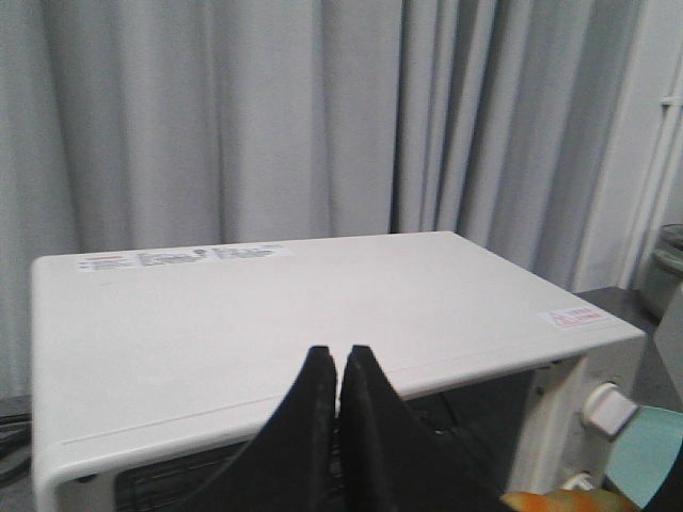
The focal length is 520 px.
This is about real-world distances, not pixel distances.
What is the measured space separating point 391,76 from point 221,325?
445 millimetres

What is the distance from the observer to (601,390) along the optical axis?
345 mm

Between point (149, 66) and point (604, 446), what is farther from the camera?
point (149, 66)

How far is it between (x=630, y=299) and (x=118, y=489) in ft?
3.251

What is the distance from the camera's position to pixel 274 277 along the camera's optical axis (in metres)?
0.367

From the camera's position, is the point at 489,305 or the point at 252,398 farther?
the point at 489,305

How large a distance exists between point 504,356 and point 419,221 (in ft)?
1.472

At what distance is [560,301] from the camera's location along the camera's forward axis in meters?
0.383

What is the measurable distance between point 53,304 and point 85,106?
0.879 ft

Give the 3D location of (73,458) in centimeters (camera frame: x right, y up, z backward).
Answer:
(-9.7, -8.0, -19.1)

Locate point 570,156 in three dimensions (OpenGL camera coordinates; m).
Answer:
(0.383, 0.132, -0.889)

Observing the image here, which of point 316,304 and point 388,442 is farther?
point 316,304

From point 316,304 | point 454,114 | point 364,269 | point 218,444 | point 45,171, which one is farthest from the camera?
point 454,114

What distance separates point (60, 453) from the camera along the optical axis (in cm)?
19.3

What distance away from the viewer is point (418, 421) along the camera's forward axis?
3.24 inches

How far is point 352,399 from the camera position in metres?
0.089

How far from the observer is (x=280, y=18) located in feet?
1.752

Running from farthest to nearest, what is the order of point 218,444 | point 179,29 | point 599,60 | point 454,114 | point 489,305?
point 599,60, point 454,114, point 179,29, point 489,305, point 218,444

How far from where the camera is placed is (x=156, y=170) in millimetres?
518

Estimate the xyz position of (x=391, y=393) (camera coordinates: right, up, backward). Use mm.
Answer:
(8, -27, -90)

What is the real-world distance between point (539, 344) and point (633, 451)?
1.019 ft

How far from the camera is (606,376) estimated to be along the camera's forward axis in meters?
0.345

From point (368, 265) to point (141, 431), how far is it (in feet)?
0.756
